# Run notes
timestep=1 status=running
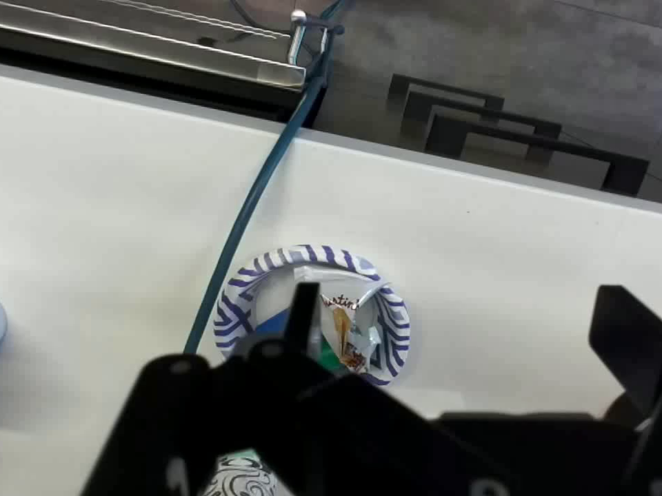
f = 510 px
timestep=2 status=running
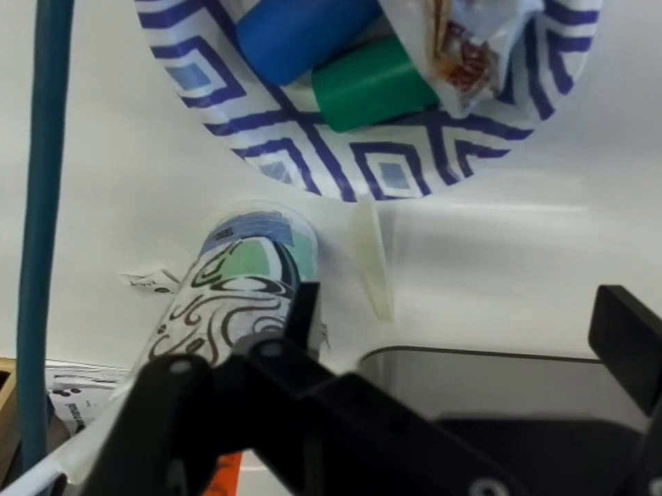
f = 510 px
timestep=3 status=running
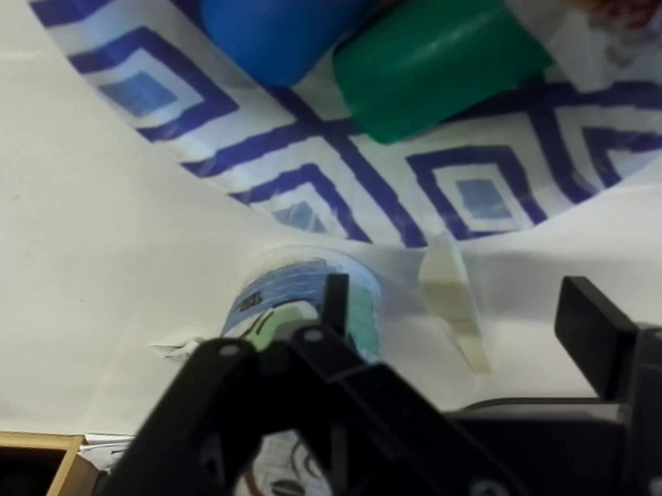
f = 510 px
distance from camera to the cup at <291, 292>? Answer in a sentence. The depth is 18.2 cm.
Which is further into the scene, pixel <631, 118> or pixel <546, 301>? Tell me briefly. Probably pixel <546, 301>.
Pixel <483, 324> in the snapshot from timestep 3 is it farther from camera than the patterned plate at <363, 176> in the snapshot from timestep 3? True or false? True
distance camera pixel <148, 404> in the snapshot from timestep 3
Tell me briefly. Looks like 32.8 cm.
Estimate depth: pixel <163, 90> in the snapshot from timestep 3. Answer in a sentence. I'd estimate 12.0 cm.
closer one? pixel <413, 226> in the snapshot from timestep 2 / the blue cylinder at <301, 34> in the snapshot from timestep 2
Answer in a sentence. That's the blue cylinder at <301, 34> in the snapshot from timestep 2.
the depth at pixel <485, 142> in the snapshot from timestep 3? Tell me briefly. Depth: 13.3 cm.
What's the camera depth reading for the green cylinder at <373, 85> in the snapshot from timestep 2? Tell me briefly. Roughly 19.2 cm.
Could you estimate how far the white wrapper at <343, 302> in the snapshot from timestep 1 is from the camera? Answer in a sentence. It's 35.4 cm away.
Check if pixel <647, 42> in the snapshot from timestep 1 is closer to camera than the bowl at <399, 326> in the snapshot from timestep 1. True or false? False
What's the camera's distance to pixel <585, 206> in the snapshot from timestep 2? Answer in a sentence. It's 25.1 cm away.
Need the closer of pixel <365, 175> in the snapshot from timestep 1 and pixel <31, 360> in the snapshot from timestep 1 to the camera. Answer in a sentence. Pixel <365, 175> in the snapshot from timestep 1 sits closer.
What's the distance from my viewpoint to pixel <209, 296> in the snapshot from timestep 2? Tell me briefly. 21.9 cm from the camera.
